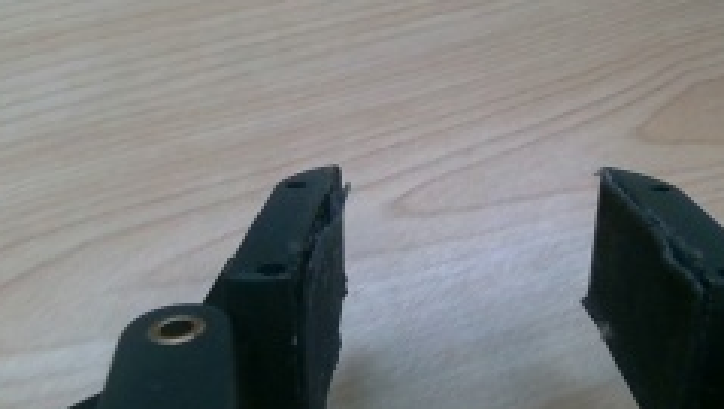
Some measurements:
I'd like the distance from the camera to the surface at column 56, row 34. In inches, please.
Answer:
6.6
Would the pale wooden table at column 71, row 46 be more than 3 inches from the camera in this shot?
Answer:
yes
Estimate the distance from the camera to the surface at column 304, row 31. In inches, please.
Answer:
6.6
